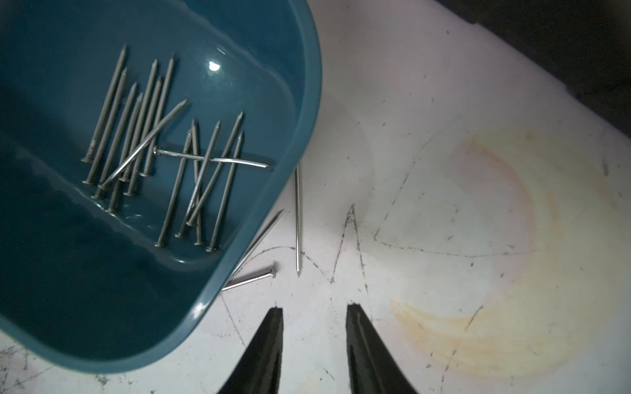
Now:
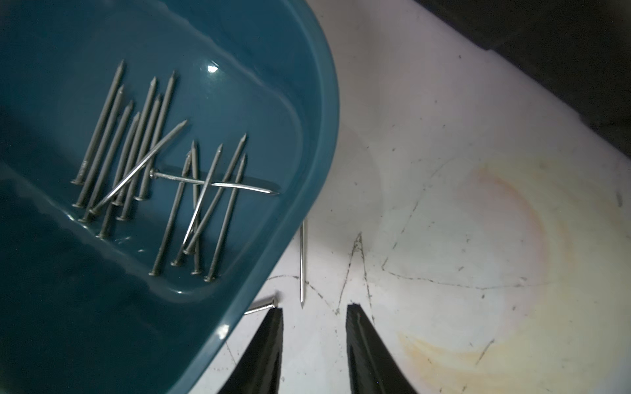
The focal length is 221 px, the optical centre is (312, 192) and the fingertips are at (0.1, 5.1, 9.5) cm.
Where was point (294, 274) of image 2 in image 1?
[290, 245]
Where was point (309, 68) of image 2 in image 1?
[294, 37]
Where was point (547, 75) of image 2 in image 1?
[532, 45]
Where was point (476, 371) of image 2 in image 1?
[465, 335]
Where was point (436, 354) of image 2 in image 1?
[426, 319]
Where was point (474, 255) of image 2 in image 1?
[463, 225]
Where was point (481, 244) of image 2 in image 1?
[470, 214]
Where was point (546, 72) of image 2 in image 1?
[530, 41]
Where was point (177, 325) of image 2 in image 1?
[177, 291]
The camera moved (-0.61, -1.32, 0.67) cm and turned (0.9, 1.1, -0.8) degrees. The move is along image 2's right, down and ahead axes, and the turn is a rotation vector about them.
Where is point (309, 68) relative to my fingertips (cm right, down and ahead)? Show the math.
In image 1: (294, 37)
Lens distortion: small
Corrected for the turn = (294, 37) rotated by (-0.9, -1.1, 0.8) degrees = (292, 42)
Shift in y = 42 - 68 = -26 px
Pixels from centre = 42 - 192 = -150 px
Depth = (focal length × move down - pixels from centre × move ahead) / shift = (221 × (-1.32) - (-150) × 0.67) / (-26) = (-291.72 - (-100.5)) / (-26) = -191.22 / (-26) = 7.4 cm
Right of the camera ≈ -0.1 cm
Down from the camera ≈ -3.9 cm
From the fingertips = (right, down, depth) - fingertips = (-0.1, -3.9, 7.4) - (0.1, 5.1, 9.5) = (-0.2, -9.0, -2.1) cm
Between the fingers? no
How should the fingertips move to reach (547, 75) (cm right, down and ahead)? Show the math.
In image 1: (532, 45)
Lens distortion: small
Corrected for the turn = (532, 45) rotated by (-0.9, -1.1, 0.8) degrees = (524, 56)
Shift in x = 524 - 547 = -23 px
Pixels from centre = 524 - 312 = 212 px
Depth = (focal length × move right - pixels from centre × move ahead) / shift = (221 × (-0.61) - 212 × 0.67) / (-23) = (-134.81 - 142.04) / (-23) = -276.85 / (-23) = 12.0 cm
Right of the camera ≈ 12.8 cm
Down from the camera ≈ -5.9 cm
From the fingertips = (right, down, depth) - fingertips = (12.8, -5.9, 12.0) - (0.1, 5.1, 9.5) = (12.7, -11.0, 2.5) cm
Between the fingers? no
